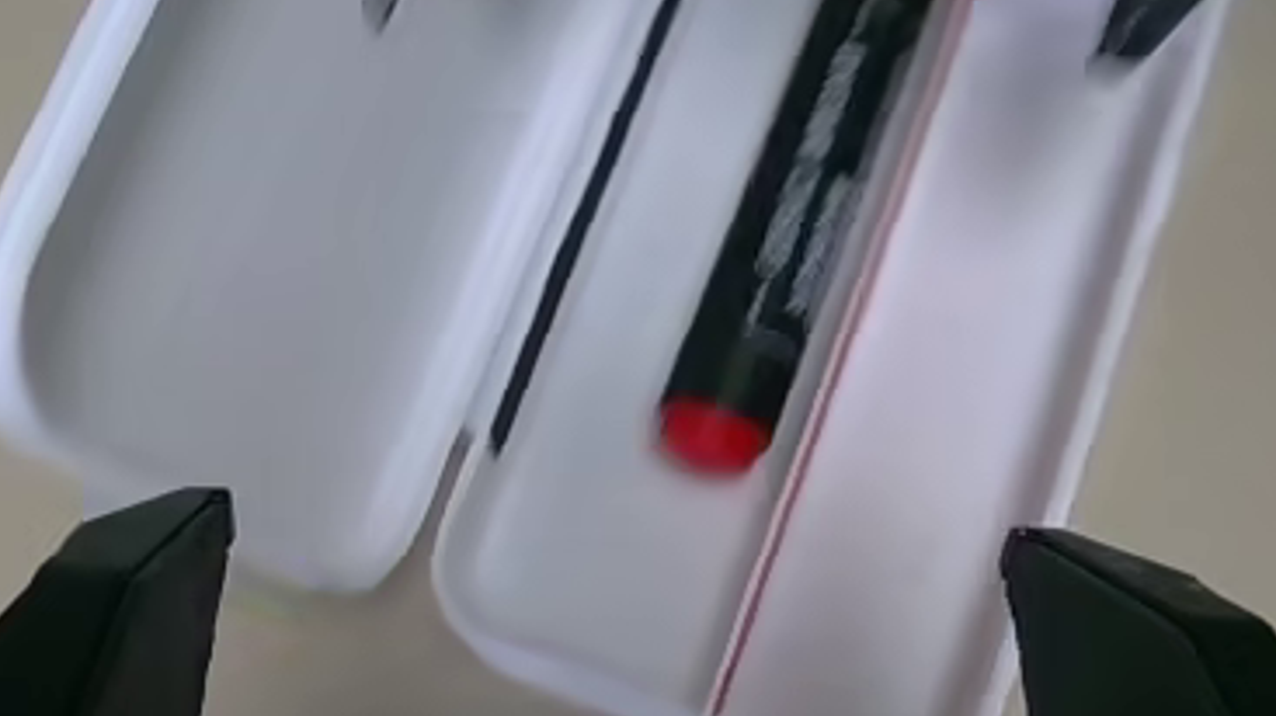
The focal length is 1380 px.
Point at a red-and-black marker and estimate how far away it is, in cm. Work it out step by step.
Location: (731, 377)
Endpoints: (779, 114), (870, 149)
Size in pixels = √((870 - 779)² + (149 - 114)²) = 97 px
Real size ≈ 1.5 cm
Depth = focal length × real size / size in pixels = 1380 × 1.5 / 97 = 21.3 cm
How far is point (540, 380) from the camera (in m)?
0.22
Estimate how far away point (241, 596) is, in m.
0.23
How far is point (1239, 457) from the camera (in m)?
0.20
